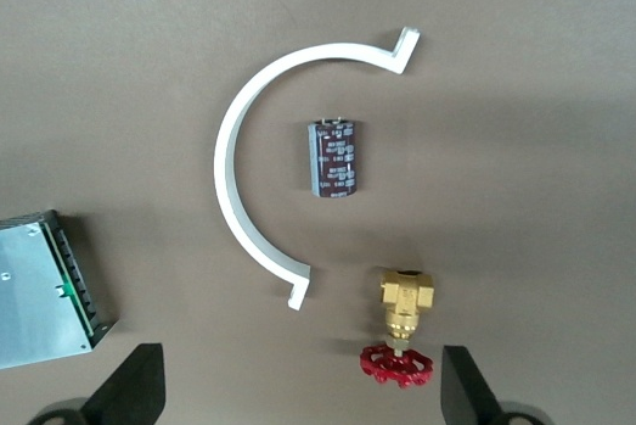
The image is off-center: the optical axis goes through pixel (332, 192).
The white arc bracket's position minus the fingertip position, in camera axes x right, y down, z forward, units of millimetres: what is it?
(-58, -68, 141)
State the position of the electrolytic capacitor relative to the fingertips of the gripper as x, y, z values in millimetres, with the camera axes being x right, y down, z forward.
(12, -83, 128)
